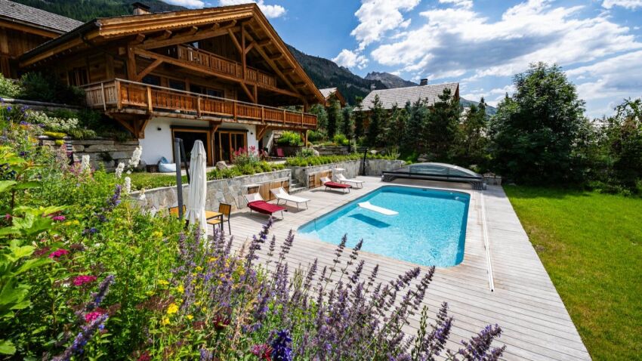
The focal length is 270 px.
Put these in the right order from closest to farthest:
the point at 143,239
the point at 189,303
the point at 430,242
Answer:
the point at 189,303 < the point at 143,239 < the point at 430,242

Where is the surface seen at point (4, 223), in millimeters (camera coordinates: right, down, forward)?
(-2209, 304, 1878)

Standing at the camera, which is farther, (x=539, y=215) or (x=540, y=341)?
(x=539, y=215)

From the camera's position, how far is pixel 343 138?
27.3m

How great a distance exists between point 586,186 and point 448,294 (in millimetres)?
14219

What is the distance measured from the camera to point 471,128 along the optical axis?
19047 mm

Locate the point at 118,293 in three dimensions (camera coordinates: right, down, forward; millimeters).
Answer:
(-1243, 695, 1653)

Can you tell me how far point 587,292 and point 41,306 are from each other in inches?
267

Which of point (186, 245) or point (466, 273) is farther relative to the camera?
point (466, 273)

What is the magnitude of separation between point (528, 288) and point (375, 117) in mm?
23180

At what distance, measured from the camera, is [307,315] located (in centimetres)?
247

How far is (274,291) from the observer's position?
2.50 m

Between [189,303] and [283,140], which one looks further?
[283,140]

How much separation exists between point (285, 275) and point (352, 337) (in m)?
0.82

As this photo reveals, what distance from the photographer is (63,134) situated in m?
8.10

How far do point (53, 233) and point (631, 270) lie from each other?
882 cm

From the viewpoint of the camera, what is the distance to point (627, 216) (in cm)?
906

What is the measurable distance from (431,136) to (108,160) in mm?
20733

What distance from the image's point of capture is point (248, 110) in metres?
15.3

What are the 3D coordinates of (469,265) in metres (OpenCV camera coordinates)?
(2.95, 1.69, 5.34)

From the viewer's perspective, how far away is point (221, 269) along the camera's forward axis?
2.46m

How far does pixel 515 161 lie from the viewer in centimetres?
1473

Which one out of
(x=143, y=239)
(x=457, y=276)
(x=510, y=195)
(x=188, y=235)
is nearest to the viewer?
(x=143, y=239)
